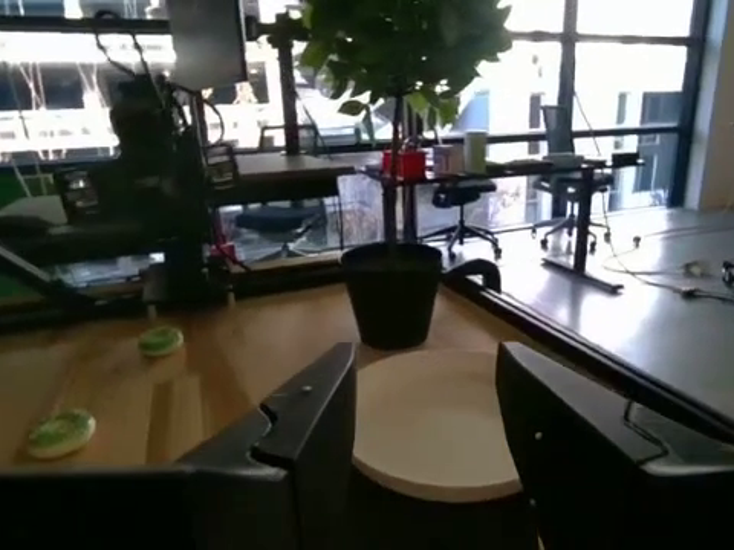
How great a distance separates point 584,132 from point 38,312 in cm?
438.9

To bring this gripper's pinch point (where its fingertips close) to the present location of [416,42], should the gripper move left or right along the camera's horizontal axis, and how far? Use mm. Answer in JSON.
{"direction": "right", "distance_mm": 32}

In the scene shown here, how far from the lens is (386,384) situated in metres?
0.462

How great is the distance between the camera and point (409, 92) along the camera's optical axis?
1.689ft

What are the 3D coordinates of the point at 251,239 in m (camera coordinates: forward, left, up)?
(3.457, 0.793, 0.248)

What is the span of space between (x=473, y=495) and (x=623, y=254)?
3.825m

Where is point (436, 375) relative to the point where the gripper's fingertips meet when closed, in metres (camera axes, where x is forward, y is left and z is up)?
(0.372, -0.053, -0.079)

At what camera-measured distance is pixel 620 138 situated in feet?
14.020

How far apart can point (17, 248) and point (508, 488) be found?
35.60 inches

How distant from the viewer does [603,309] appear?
2762mm

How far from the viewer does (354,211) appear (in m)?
3.566

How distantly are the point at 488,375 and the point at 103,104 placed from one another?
3.363 meters

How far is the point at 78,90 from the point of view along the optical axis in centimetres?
306.1

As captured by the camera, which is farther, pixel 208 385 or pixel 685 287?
pixel 685 287

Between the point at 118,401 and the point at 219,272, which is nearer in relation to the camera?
the point at 118,401

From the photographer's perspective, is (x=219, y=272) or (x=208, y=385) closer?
(x=208, y=385)

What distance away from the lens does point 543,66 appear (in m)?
3.945

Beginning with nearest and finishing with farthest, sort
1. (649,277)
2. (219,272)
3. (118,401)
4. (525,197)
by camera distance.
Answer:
(118,401), (219,272), (649,277), (525,197)

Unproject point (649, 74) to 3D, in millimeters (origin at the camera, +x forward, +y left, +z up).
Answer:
(4190, -2455, 1750)

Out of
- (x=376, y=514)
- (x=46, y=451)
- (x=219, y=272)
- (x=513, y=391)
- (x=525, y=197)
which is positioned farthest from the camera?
(x=525, y=197)

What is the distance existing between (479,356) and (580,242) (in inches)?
130.15

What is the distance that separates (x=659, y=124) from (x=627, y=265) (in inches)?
69.61

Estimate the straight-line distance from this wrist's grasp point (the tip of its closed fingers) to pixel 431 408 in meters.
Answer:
0.337

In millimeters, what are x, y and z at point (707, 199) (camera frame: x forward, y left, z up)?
(4310, -3061, 681)

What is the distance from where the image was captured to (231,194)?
58.1 cm

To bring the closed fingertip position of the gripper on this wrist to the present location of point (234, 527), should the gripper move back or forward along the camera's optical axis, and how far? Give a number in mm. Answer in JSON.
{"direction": "back", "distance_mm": 66}

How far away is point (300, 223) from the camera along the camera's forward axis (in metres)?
3.512
